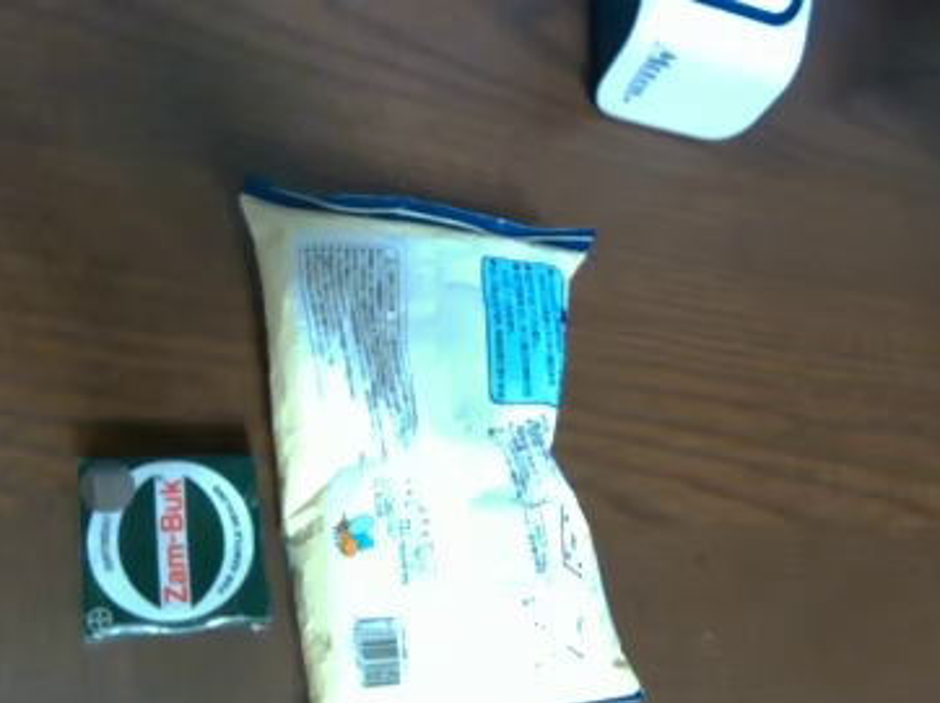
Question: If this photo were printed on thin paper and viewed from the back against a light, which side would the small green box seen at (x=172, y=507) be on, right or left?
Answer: Right

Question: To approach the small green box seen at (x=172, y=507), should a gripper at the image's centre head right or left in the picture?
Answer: Left

